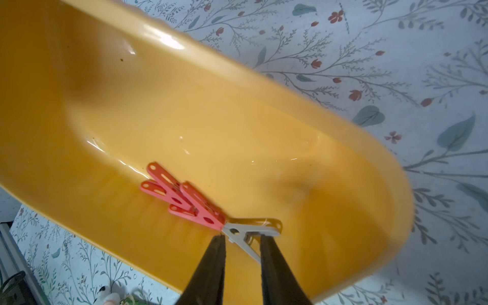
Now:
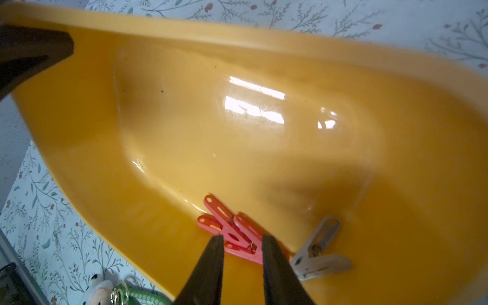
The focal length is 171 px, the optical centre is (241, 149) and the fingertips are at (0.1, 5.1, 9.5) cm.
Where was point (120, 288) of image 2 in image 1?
[127, 302]
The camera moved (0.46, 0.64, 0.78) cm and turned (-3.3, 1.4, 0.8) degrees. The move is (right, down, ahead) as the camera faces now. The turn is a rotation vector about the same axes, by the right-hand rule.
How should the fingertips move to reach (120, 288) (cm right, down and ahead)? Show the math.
Same point in image 1: (127, 302)
Lens distortion: small
Without the rotation = (127, 302) rotated by (3.3, -1.4, -0.8) degrees = (129, 289)
Parallax in x = 129 - 120 = 9 px, too small to triangulate
Depth ~ 20.0 cm
Right of the camera ~ -14.3 cm
Down from the camera ~ 15.3 cm
Offset = (right, down, depth) - fingertips = (-14.3, 15.3, 20.0) - (0.1, 5.1, 9.5) = (-14.4, 10.2, 10.5) cm
Between the fingers? no
